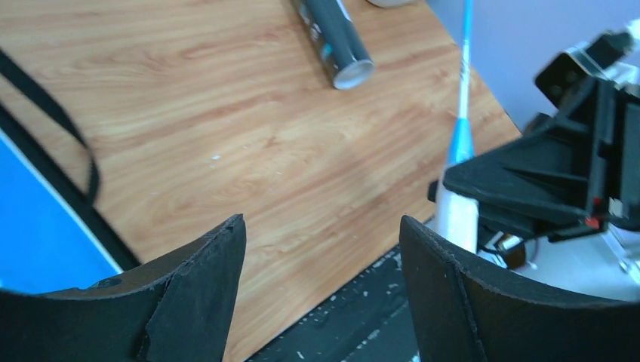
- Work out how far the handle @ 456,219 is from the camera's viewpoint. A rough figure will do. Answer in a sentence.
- The camera sees the handle @ 456,219 at a depth of 0.20 metres.
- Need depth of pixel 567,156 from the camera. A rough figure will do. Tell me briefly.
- The camera depth at pixel 567,156 is 0.21 metres.
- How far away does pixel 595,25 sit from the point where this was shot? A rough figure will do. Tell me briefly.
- From the lens, pixel 595,25 is about 0.57 metres away.
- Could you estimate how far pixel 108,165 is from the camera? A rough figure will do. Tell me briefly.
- The z-distance from the camera to pixel 108,165 is 0.34 metres.
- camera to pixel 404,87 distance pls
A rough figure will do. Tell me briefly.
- From the lens, pixel 404,87 is about 0.58 metres away.
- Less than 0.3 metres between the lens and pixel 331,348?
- No
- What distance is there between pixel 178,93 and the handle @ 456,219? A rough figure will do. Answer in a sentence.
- The direct distance between pixel 178,93 and the handle @ 456,219 works out to 0.36 metres.
